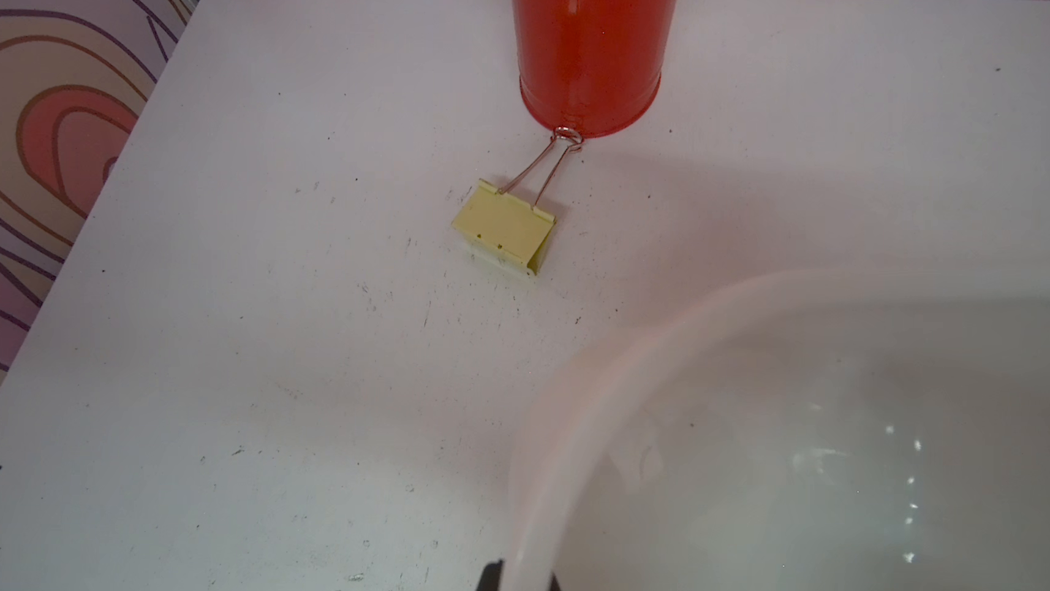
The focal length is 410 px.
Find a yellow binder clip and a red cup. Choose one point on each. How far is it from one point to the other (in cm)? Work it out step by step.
Yellow binder clip: at (505, 225), depth ≈ 22.5 cm
Red cup: at (591, 38), depth ≈ 21.0 cm
Offset in the image plane ≈ 9.6 cm
Depth offset = 22.5 - 21.0 = 1.5 cm
Distance = sqrt(offset in the image plane^2 + depth offset^2) = sqrt(9.6^2 + 1.5^2) = 9.7 cm
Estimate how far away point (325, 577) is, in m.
0.210
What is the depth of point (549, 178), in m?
0.242
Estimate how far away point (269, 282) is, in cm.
26.2
